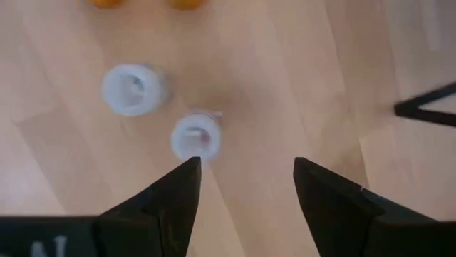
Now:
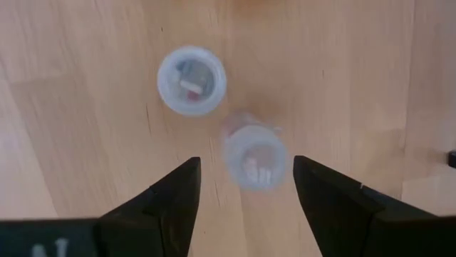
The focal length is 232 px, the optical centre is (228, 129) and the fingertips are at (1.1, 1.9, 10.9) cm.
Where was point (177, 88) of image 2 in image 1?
[121, 99]
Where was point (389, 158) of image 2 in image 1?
[339, 119]
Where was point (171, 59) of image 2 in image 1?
[108, 78]
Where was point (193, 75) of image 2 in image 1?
[130, 86]
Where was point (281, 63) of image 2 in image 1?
[220, 60]
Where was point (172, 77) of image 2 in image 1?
[115, 92]
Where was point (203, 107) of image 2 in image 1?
[144, 106]
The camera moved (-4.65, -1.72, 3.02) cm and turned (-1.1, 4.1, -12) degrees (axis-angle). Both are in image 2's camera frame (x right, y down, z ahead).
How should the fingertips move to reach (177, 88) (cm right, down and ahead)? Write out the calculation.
Same point in image 1: (121, 99)
Lens distortion: small
Corrected for the turn = (121, 99) rotated by (1.1, -4.1, 12) degrees = (109, 69)
Shift in x = 109 − 177 = -68 px
Pixels from centre = 109 − 228 = -119 px
Depth = (focal length × move right − pixels from centre × move ahead) / shift = (232 × (-4.65) − (-119) × 3.02) / (-68) = (-1078.8 − (-359.38)) / (-68) = -719.42 / (-68) = 10.6 cm
Right of the camera = (x − centre x) × depth / focal length = (177 − 228) × 10.6 / 232 = -2.3 cm
Down from the camera = (y − centre y) × depth / focal length = (88 − 129) × 10.6 / 232 = -1.9 cm
From the fingertips = (right, down, depth) − fingertips = (-2.3, -1.9, 10.6) − (1.1, 1.9, 10.9) = (-3.4, -3.8, -0.3) cm
Would the fingertips close on that exact spot? no
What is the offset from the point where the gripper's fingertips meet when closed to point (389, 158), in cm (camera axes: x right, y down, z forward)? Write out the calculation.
Same point in image 1: (339, 119)
Lens distortion: small
Corrected for the turn = (339, 119) rotated by (1.1, -4.1, 12) degrees = (319, 136)
Shift in x = 319 − 389 = -70 px
Pixels from centre = 319 − 228 = 91 px
Depth = (focal length × move right − pixels from centre × move ahead) / shift = (232 × (-4.65) − 91 × 3.02) / (-70) = (-1078.8 − 274.82) / (-70) = -1353.62 / (-70) = 19.3 cm
Right of the camera ≈ 13.6 cm
Down from the camera ≈ 2.5 cm
From the fingertips = (right, down, depth) − fingertips = (13.6, 2.5, 19.3) − (1.1, 1.9, 10.9) = (12.5, 0.6, 8.4) cm
Would the fingertips close on that exact spot? no
